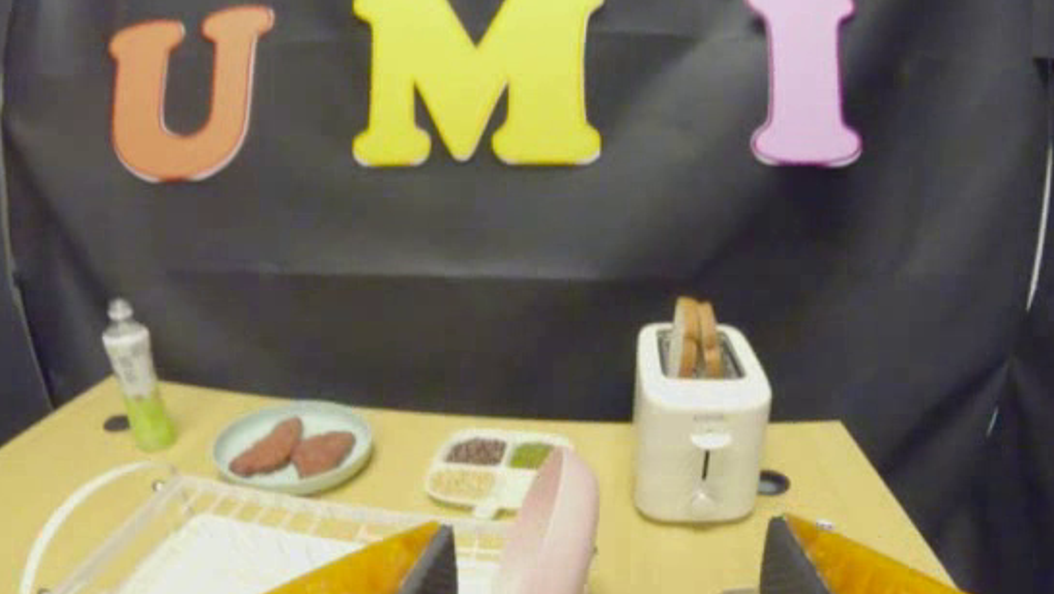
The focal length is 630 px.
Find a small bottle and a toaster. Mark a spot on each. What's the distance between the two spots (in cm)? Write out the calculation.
Small bottle: pixel (130, 339), depth ≈ 55.8 cm
Toaster: pixel (699, 413), depth ≈ 55.0 cm
Difference in the image plane ≈ 64.3 cm
Depth difference = 55.8 − 55.0 = 0.8 cm
Total distance = √(difference in the image plane² + depth difference²) = √(64.3² + 0.8²) = 64.3 cm
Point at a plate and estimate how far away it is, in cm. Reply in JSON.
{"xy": [320, 416], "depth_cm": 73.9}
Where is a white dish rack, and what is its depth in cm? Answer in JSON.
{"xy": [217, 542], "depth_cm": 44.8}
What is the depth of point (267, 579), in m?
0.420
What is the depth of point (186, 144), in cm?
75.4
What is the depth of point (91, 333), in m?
0.802
